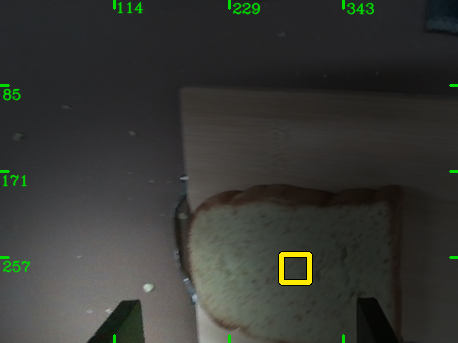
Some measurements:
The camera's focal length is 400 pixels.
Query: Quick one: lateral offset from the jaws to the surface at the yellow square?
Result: Right 0.9 inches
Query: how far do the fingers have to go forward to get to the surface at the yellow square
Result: Approx. 3.4 inches
